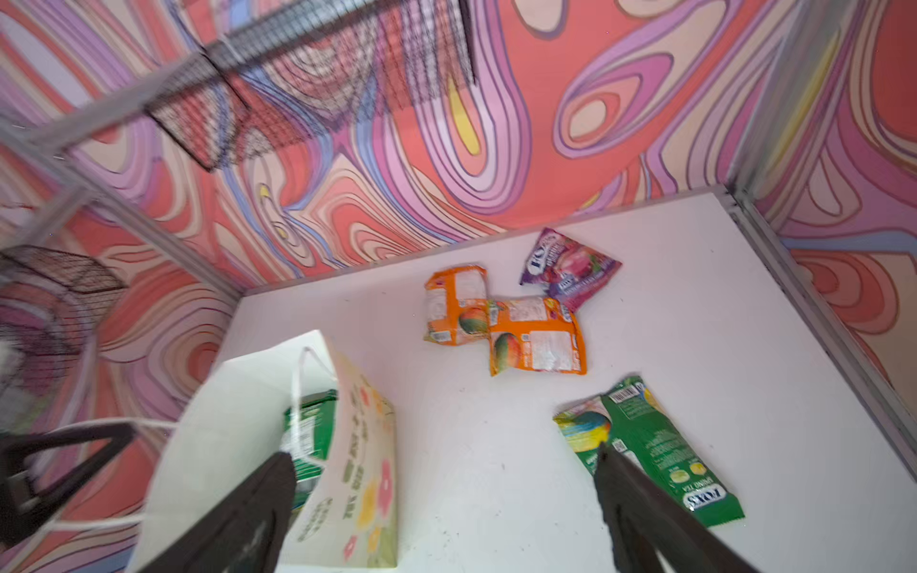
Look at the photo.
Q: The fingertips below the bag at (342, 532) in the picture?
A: No.
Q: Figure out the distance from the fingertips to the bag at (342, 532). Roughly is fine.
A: 12 in.
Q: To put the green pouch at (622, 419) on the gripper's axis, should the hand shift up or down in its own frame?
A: Down.
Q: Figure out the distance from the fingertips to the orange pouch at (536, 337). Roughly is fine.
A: 17 in.
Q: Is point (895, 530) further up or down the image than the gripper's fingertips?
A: Down.
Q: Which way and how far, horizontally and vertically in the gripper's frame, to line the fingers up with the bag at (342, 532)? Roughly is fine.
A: Left by 4 in and down by 10 in.
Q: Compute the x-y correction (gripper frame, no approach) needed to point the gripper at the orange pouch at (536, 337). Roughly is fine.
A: Right by 6 in and down by 8 in.
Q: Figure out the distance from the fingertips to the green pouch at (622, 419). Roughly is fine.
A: 16 in.
